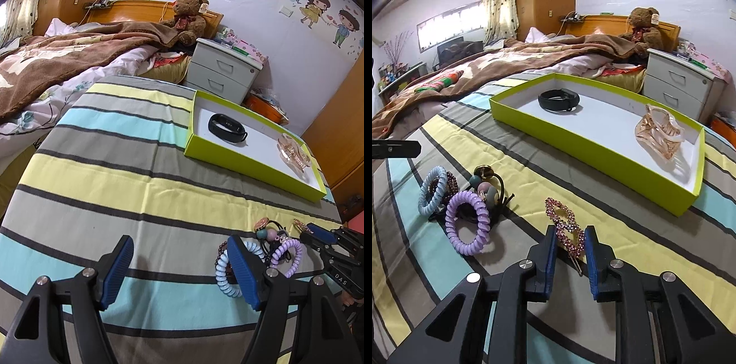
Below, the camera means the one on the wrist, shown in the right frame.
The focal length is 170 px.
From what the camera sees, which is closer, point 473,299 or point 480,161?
point 473,299

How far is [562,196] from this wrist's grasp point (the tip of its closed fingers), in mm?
37

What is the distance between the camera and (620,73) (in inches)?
29.84

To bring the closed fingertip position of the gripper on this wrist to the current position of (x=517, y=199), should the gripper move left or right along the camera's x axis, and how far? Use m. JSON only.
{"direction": "left", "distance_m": 0.044}

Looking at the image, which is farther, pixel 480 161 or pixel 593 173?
pixel 480 161

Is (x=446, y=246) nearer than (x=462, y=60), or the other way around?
(x=446, y=246)

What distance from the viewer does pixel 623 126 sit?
21.0 cm

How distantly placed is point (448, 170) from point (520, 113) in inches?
4.35

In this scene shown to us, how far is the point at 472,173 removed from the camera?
0.573ft

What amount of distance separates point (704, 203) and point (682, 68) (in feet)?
2.785

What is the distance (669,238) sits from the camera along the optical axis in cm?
11.3

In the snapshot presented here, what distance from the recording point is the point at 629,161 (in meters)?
0.127

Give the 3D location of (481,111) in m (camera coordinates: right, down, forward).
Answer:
(-0.130, -0.124, 0.269)

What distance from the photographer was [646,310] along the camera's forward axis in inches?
1.72

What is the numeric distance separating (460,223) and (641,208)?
0.528 feet

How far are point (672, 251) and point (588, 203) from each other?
0.084 m

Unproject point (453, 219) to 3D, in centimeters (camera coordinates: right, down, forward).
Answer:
(-8.9, 3.2, 13.2)

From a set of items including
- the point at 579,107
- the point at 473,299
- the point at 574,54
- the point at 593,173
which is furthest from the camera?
the point at 574,54

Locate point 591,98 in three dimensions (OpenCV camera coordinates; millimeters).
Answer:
(62, -146, 269)

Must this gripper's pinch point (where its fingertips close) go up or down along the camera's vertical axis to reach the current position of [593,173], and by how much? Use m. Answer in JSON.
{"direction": "up", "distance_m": 0.049}

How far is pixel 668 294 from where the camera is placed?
0.049 meters

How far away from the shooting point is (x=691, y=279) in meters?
0.086

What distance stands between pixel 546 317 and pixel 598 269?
5.7cm

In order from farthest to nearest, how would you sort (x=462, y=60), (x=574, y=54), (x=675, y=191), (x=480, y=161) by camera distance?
(x=462, y=60) → (x=574, y=54) → (x=480, y=161) → (x=675, y=191)

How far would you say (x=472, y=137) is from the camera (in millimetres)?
219

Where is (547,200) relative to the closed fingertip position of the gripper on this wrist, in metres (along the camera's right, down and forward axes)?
(-0.018, -0.026, 0.016)

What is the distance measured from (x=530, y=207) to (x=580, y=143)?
72mm
